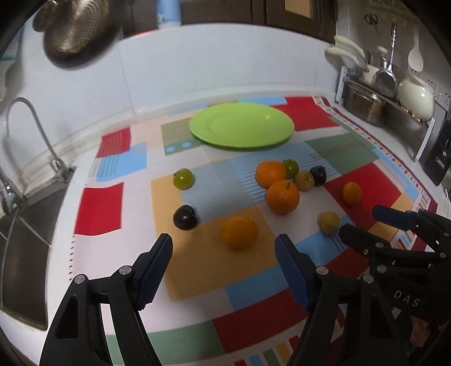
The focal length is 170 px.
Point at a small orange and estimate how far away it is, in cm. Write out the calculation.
Pixel: (239, 232)
Endpoints: (220, 233), (258, 233)
Apparent span = 258 − 220 = 38 px
Actual span ≈ 3.8 cm
Depth = focal length × actual span / apparent span = 170 × 3.8 / 38 = 17.0 cm
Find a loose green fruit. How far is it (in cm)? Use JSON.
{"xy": [183, 178], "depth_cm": 22.1}
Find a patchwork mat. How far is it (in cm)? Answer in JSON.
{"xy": [106, 203], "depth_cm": 22.1}
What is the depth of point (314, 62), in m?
0.395
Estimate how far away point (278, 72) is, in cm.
40.6
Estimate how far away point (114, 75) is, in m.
0.275
